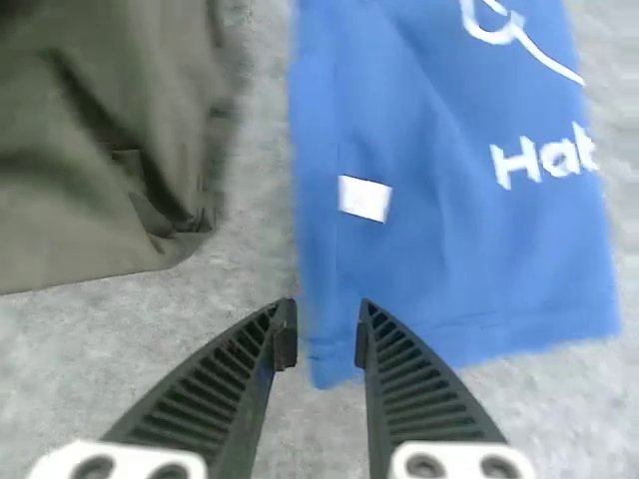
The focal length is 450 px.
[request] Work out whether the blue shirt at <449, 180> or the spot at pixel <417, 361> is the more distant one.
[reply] the blue shirt at <449, 180>
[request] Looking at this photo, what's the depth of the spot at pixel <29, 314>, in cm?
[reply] approx. 18.3 centimeters
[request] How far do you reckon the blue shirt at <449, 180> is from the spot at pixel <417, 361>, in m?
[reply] approx. 0.095 meters
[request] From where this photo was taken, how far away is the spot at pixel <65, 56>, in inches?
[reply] approx. 6.7 inches
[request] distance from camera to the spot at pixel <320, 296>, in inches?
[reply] approx. 6.8 inches
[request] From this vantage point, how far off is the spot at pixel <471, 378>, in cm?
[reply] approx. 21.9 centimeters
